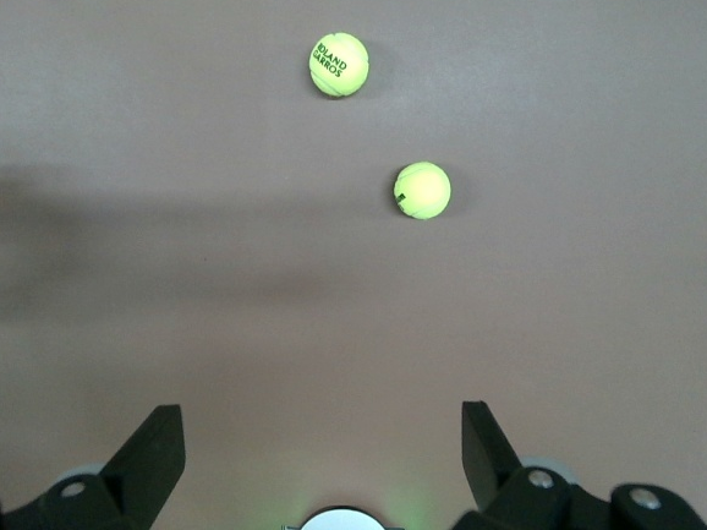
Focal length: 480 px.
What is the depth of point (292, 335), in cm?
64.9
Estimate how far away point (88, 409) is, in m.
0.680
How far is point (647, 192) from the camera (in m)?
0.598
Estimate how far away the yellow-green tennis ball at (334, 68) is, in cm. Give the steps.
Actual size ≈ 6.7 cm
Edges: (317, 86), (360, 43)
Apparent size = √((360 − 317)² + (86 − 43)²) = 61 px
Distance = focal length × actual size ÷ apparent size = 480 × 6.7 ÷ 61 = 52.7 cm
